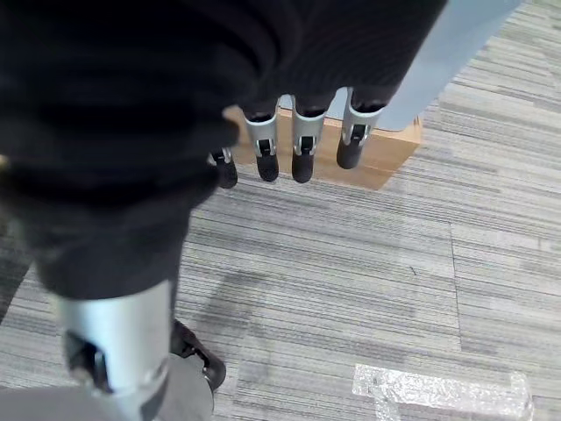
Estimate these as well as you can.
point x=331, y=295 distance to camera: 58.7 centimetres
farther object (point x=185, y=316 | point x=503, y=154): point x=503, y=154
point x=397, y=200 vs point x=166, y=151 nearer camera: point x=166, y=151
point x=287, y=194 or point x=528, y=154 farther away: point x=528, y=154
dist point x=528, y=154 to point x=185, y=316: 104.3 centimetres
